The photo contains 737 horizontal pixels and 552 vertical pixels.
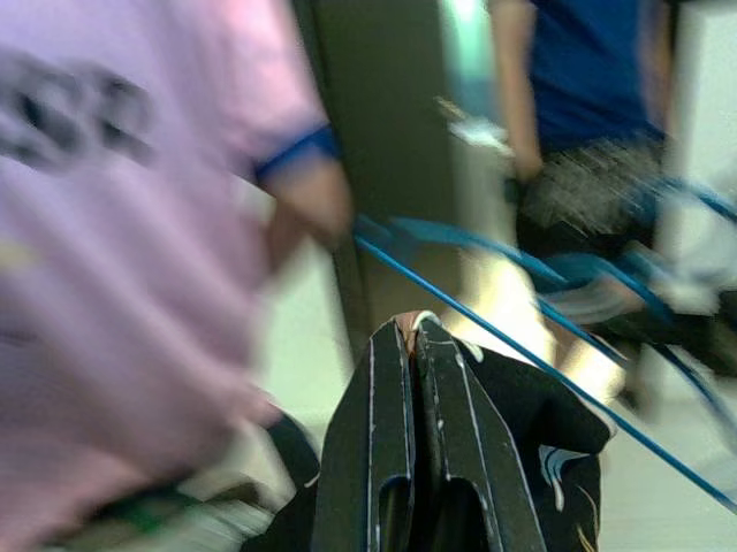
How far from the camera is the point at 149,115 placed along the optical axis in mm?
302

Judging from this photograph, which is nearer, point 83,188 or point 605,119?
point 83,188

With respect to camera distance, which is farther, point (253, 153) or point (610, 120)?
point (610, 120)

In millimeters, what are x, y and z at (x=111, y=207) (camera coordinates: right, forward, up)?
(-166, 296, 43)

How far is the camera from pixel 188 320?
355 mm

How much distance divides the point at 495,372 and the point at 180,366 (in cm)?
30.2

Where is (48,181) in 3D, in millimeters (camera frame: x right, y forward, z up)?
(-190, 273, 55)

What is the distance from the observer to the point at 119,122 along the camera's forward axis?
292 mm

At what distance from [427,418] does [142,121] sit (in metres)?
0.301

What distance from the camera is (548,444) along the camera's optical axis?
12.1cm

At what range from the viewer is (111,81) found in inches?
11.21

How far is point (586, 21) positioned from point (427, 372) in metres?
1.049

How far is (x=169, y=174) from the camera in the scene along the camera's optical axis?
31.9 centimetres

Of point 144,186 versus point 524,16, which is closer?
point 144,186

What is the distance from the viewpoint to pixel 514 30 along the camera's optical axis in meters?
0.902

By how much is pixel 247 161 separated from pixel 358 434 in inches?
13.70

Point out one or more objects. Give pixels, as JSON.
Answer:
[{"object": "hanger", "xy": [518, 345]}]

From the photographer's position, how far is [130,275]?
313 mm
